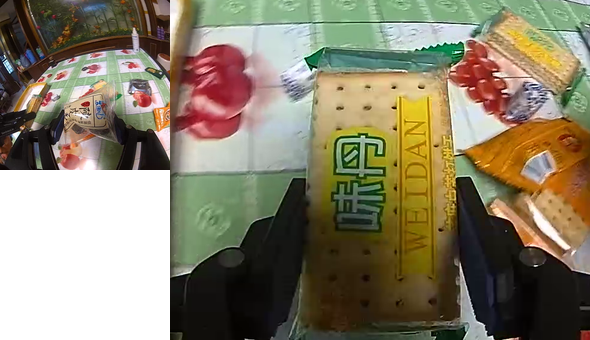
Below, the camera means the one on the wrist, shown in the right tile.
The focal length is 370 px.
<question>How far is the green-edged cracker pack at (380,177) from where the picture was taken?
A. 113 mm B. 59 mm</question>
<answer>A</answer>
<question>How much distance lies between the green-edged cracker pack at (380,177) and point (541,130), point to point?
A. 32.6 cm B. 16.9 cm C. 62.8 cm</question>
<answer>B</answer>
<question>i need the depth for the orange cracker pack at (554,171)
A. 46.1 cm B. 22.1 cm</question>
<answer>B</answer>
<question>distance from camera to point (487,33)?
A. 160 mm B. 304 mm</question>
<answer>B</answer>
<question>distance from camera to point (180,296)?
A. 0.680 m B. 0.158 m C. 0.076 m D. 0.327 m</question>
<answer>C</answer>
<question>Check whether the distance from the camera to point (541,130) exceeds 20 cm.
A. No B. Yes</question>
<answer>B</answer>
